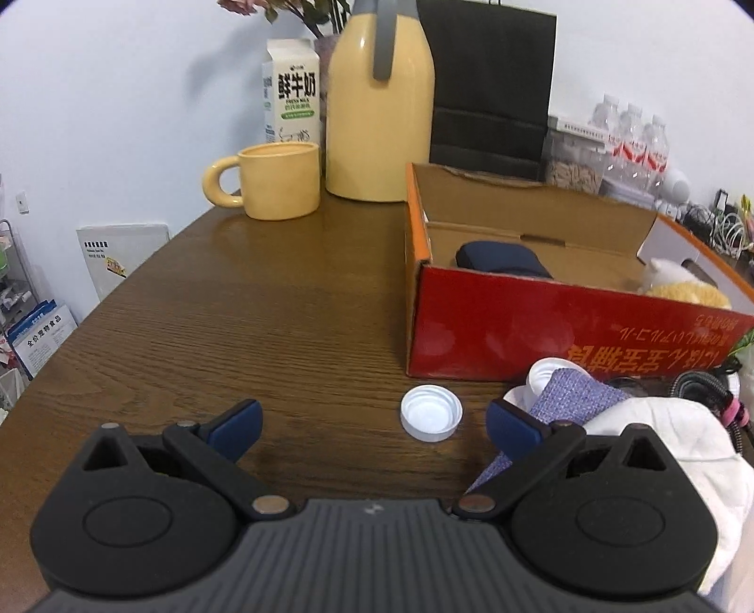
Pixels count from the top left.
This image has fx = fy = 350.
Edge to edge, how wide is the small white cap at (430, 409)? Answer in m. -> around 0.030 m
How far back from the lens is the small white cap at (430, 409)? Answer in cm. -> around 16.4 cm
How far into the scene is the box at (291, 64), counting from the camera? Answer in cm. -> around 40.1 cm
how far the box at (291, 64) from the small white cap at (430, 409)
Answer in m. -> around 0.490 m
